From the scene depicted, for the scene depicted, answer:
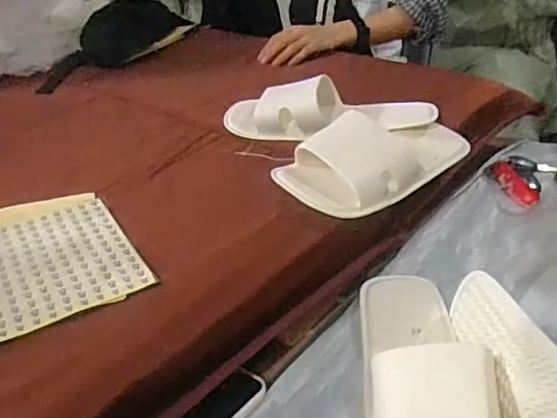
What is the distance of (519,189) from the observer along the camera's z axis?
2.668 feet

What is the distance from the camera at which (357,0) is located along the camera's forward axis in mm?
1296

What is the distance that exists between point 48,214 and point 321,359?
1.074ft

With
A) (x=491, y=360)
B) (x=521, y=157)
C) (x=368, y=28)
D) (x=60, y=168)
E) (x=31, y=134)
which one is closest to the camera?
(x=491, y=360)

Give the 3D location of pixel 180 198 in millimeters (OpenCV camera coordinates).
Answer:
(-111, -11, 640)

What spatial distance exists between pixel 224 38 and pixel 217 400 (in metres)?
0.796

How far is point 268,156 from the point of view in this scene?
70.8 centimetres

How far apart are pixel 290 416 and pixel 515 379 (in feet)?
0.645

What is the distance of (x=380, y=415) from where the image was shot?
0.490 meters

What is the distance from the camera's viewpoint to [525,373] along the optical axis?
480 mm

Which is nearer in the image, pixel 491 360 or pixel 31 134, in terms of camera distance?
pixel 491 360

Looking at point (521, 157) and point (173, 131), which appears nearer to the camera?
point (173, 131)

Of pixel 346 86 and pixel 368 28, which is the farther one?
pixel 368 28

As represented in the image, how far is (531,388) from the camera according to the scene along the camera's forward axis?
47.1cm

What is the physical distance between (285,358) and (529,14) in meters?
2.433

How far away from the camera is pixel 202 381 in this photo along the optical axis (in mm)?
478

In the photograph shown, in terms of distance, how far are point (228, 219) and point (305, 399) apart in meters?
0.200

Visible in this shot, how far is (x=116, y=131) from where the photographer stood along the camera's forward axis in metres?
0.813

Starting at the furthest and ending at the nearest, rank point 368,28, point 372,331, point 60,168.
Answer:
point 368,28
point 60,168
point 372,331

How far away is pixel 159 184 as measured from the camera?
67.0cm

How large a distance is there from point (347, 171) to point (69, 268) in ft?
0.975

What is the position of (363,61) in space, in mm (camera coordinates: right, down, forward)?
(143, -248, 996)

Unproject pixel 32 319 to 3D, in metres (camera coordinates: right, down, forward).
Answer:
(-0.210, 0.094, 0.473)
